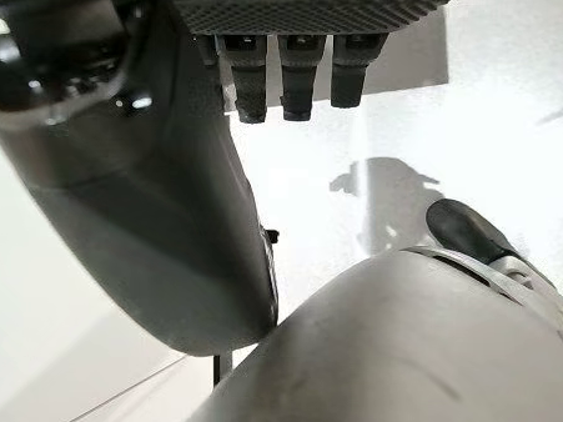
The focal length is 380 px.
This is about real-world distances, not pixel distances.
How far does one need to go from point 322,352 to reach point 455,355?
39 mm

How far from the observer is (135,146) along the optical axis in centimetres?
5.0

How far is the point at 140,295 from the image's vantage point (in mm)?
70

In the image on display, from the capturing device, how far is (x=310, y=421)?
7.4cm

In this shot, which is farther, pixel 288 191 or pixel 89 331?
pixel 288 191

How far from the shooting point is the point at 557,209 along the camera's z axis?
57.5cm

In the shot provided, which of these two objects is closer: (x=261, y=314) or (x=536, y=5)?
(x=261, y=314)

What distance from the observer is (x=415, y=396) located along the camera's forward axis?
84 mm

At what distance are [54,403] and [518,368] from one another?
455 mm

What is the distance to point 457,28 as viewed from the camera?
0.61 meters

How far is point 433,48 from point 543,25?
153 millimetres

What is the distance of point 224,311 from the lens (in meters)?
0.08

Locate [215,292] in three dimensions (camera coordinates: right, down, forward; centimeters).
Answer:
(-1.3, 1.6, 7.3)

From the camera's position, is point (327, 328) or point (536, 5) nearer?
point (327, 328)

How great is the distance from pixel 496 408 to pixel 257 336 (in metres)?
0.06

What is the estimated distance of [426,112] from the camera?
0.63 m

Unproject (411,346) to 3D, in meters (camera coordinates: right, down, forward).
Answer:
(0.032, 0.033, 0.097)

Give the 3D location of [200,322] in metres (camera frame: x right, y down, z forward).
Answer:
(-0.017, 0.023, 0.078)

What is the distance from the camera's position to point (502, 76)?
1.945ft

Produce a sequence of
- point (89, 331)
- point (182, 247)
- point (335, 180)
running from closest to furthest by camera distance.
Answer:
point (182, 247) → point (89, 331) → point (335, 180)

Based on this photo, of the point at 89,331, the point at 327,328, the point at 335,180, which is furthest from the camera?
the point at 335,180

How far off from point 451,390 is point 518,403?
0.060 ft

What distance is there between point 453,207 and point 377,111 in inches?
8.11
